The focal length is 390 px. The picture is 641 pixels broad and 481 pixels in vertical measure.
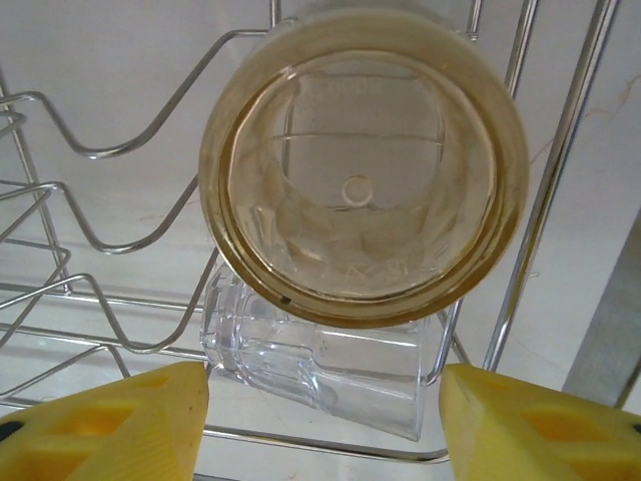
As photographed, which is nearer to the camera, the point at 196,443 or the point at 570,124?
the point at 196,443

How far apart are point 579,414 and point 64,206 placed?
229 millimetres

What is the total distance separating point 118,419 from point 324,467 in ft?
0.80

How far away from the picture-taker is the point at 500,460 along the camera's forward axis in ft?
0.21

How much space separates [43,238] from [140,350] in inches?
3.35

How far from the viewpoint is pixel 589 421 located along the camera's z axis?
6.6cm

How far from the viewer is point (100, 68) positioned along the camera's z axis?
16.7 centimetres

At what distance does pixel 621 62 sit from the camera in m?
0.14

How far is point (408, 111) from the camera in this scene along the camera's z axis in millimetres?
156

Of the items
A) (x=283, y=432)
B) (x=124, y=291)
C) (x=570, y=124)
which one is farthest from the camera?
(x=283, y=432)

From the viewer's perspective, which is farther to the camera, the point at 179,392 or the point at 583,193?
the point at 583,193

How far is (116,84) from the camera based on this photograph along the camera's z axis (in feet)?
0.56

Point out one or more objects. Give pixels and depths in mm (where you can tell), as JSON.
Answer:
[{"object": "amber cup", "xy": [366, 165], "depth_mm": 170}, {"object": "clear cup", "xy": [321, 366]}]

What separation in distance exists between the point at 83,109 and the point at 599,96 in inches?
8.40

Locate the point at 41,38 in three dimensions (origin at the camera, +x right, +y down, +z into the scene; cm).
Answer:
(-11.7, -8.5, 16.5)

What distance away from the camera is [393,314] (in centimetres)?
11.5

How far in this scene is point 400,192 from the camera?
17.1 cm

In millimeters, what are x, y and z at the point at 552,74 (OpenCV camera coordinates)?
(86, -61, 143)
